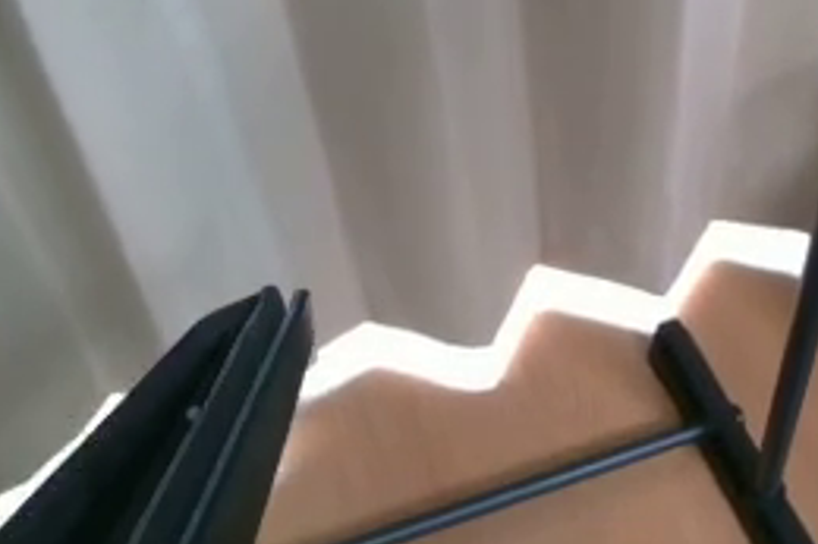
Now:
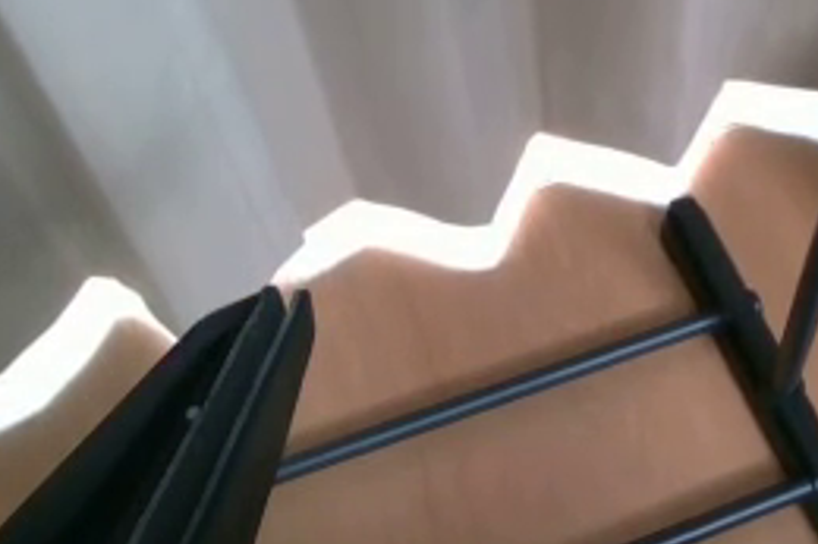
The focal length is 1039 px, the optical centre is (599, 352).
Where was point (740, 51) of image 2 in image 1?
[723, 190]
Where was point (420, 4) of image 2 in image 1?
[431, 141]
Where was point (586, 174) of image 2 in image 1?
[580, 303]
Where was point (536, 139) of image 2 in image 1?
[534, 271]
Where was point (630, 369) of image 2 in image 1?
[621, 479]
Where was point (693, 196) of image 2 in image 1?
[679, 320]
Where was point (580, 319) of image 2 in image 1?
[573, 433]
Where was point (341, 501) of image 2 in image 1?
out of view
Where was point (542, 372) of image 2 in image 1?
[538, 481]
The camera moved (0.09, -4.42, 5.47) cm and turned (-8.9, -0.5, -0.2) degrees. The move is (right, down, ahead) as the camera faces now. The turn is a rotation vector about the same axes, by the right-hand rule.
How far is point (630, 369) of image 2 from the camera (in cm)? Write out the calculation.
In image 1: (621, 479)
Lens distortion: small
Without the rotation = (621, 479) rotated by (8.9, 0.5, 0.2) degrees = (630, 317)
Disparity in y = 317 - 369 = -52 px
Pixels from centre = 317 - 352 = -35 px
Depth = (focal length * move down - pixels from centre * move ahead) / disparity = (1039 * (-4.42) - (-35) * 5.47) / (-52) = (-4592.38 - (-191.45)) / (-52) = -4400.93 / (-52) = 84.6 cm
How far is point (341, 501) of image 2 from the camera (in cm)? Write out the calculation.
In image 1: out of view, so can't triangulate
Depth ≈ 79.9 cm
